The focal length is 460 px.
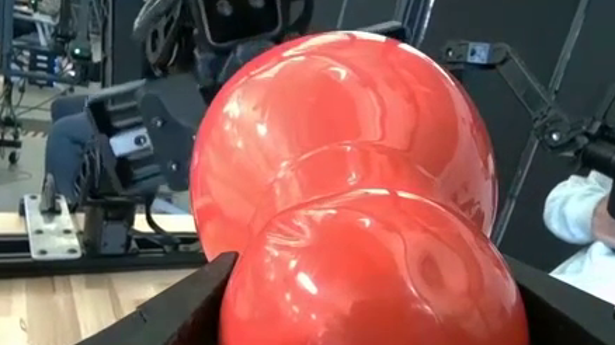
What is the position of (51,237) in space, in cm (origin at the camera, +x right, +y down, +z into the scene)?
(-30.5, 7.8, 54.8)

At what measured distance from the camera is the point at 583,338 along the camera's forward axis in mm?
66

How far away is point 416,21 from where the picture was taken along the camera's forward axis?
0.633 metres

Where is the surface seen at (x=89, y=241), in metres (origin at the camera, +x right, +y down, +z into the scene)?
(-0.257, 0.082, 0.541)

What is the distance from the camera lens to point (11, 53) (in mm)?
1648

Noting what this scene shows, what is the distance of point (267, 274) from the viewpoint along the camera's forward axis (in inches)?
2.81

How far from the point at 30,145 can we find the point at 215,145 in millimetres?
3154

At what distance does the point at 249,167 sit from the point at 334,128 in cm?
2.2

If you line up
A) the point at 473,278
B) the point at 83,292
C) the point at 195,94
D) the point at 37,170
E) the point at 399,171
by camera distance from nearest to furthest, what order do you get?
the point at 473,278
the point at 399,171
the point at 195,94
the point at 83,292
the point at 37,170

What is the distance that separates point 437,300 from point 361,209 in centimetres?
1.9

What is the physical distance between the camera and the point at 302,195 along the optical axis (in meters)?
0.095

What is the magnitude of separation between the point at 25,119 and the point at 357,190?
10.160 ft

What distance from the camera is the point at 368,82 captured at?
0.107 meters

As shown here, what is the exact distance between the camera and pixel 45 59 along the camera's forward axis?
7.599 ft

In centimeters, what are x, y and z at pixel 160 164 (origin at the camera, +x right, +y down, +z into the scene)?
(-7.5, -0.4, 23.7)

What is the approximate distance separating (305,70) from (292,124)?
0.045 ft

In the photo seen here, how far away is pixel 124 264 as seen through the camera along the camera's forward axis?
548 millimetres

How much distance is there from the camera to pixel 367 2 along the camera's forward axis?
271.9 cm

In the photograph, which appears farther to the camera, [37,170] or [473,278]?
[37,170]

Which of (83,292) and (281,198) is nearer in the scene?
(281,198)

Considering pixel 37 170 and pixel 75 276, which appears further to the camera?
pixel 37 170

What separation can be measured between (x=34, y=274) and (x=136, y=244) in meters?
0.112

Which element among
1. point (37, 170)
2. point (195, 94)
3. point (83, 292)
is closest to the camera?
point (195, 94)
